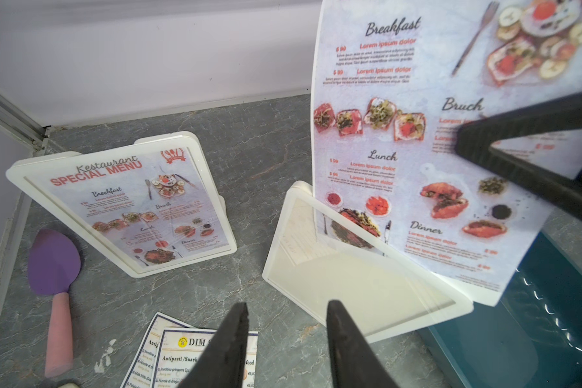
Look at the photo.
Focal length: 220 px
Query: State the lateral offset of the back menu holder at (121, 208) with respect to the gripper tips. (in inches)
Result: Left 7 inches.
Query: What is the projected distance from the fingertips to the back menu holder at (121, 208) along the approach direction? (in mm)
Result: 153 millimeters.
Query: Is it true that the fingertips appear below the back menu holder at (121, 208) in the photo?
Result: Yes.
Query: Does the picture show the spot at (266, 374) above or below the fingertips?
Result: Below.
